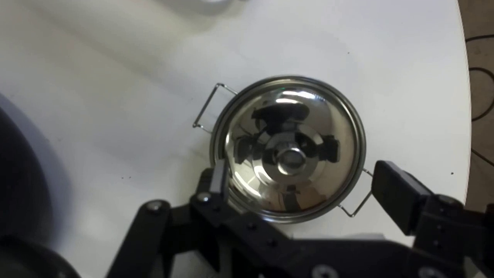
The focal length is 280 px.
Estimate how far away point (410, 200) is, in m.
0.13
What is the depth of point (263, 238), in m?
0.09
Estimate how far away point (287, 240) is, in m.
0.09
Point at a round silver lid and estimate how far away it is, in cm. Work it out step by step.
Position in the image: (288, 139)
Edge pixels: (256, 83), (322, 213)
Apparent span = √((322 - 256)² + (213 - 83)²) = 146 px
Actual span ≈ 9.7 cm
Depth = focal length × actual span / apparent span = 280 × 9.7 / 146 = 18.6 cm
